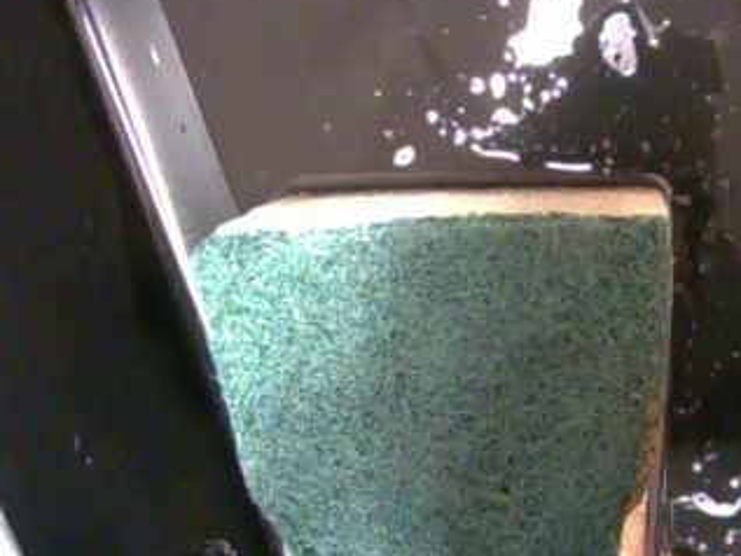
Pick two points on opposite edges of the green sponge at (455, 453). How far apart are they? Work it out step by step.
Actual size: about 4.8 cm
Edge pixels: (239, 453), (660, 453)
Size in pixels = 660 - 239 = 421 px
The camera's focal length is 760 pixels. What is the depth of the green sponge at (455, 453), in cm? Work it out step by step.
Distance from the camera = focal length * actual size / size in pixels = 760 * 4.8 / 421 = 8.7 cm
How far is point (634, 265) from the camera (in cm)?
7.9
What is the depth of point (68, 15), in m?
0.113
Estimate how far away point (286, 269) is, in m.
0.082
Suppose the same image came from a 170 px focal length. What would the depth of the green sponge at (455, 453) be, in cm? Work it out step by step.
Distance from the camera = focal length * actual size / size in pixels = 170 * 4.8 / 421 = 1.9 cm
